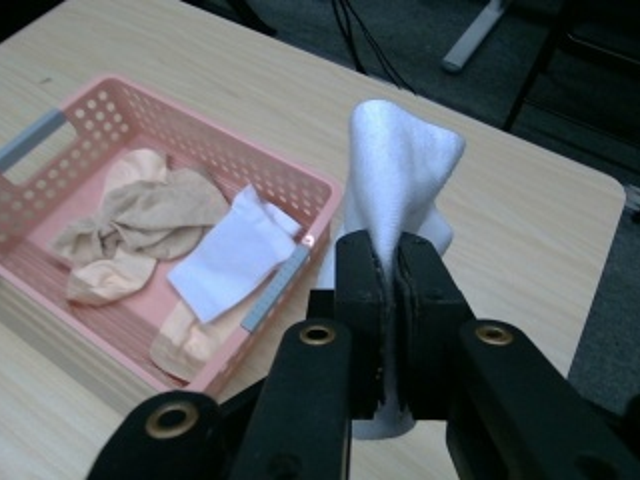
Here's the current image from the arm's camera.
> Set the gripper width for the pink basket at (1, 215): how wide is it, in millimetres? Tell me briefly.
From the image, the width of the pink basket at (1, 215) is estimated at 213 millimetres.
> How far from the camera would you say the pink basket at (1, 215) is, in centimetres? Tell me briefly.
The estimated depth of the pink basket at (1, 215) from the camera is 41.0 centimetres.
